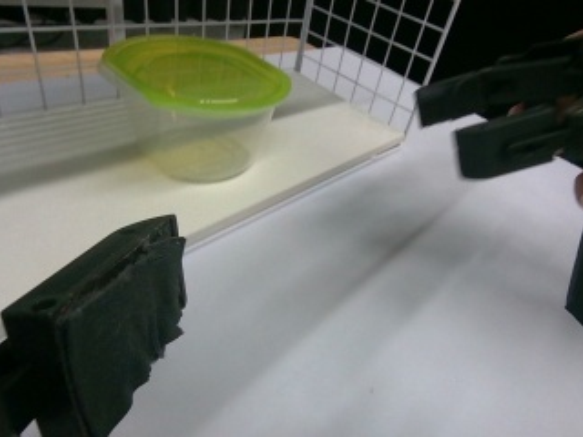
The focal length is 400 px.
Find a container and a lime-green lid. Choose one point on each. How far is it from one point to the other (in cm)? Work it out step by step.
Container: pixel (197, 146), depth ≈ 23.3 cm
Lime-green lid: pixel (195, 75), depth ≈ 26.1 cm
Offset in the image plane ≈ 5.3 cm
Depth offset = 26.1 − 23.3 = 2.8 cm
Distance = √(offset in the image plane² + depth offset²) = √(5.3² + 2.8²) = 6.0 cm
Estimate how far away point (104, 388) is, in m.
0.062
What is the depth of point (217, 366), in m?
0.183
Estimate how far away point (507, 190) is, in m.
0.396
